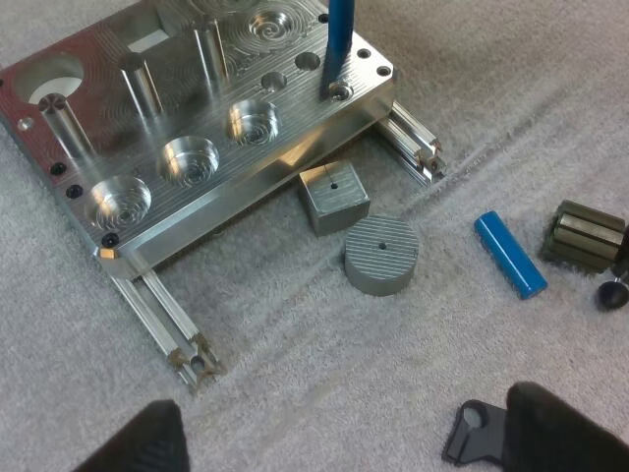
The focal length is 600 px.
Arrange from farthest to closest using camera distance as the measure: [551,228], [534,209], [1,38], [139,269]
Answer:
[1,38] → [534,209] → [551,228] → [139,269]

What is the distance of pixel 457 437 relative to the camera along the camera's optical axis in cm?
35.8

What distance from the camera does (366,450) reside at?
36.4 cm

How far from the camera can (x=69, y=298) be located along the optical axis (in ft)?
1.35

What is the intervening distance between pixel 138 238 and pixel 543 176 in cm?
29.9

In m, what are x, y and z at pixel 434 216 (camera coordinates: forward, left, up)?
(0.442, -0.080, 0.022)

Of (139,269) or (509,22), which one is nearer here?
(139,269)

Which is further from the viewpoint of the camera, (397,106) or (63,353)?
(397,106)

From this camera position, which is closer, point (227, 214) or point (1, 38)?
point (227, 214)

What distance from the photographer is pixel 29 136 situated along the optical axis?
40.5cm

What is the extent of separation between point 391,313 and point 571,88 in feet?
0.83

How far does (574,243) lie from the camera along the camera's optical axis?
1.315 feet

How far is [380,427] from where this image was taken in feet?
1.22

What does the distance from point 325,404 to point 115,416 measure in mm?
131

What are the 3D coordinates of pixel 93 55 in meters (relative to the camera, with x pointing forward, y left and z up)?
(0.438, 0.169, 0.139)

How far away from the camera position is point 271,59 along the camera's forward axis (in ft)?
1.44

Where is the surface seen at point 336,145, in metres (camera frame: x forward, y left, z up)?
(0.442, -0.007, 0.075)

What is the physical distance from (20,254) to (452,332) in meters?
0.31

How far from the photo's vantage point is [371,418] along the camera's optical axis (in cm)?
37.3

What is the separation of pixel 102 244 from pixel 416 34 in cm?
32.7

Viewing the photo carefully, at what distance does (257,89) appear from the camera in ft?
1.39

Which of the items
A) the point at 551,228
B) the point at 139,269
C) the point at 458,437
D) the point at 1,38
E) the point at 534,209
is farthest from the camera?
the point at 1,38

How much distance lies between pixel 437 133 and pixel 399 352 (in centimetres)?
18.6
